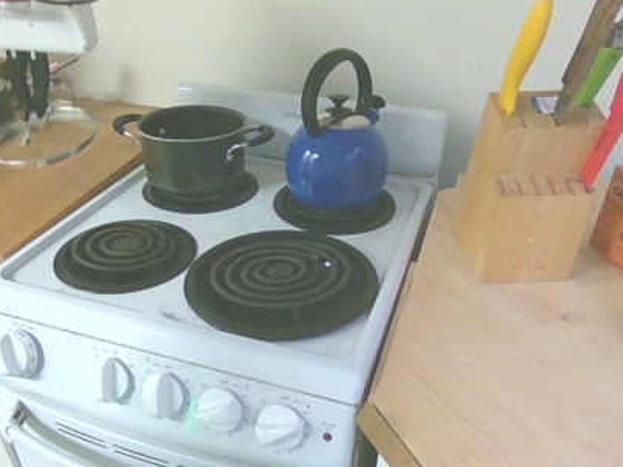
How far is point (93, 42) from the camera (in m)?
0.803
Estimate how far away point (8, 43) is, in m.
0.805
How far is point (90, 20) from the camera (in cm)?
79.1
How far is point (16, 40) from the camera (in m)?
0.801
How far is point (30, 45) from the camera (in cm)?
80.3
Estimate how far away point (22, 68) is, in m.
0.828
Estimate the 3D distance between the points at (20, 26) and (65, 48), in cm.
6.2
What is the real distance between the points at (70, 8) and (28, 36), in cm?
7.7
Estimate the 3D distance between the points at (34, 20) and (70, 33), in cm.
4.8
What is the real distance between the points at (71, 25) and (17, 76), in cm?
11.9
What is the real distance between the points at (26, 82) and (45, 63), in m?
0.037
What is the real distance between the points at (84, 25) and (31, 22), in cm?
7.3
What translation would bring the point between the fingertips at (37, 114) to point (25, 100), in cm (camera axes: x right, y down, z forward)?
-0.9, -1.4, -2.1
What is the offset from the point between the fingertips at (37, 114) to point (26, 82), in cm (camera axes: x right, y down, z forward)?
-0.1, -3.7, -3.5
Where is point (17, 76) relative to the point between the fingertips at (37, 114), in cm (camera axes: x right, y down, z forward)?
-1.2, -4.4, -3.9
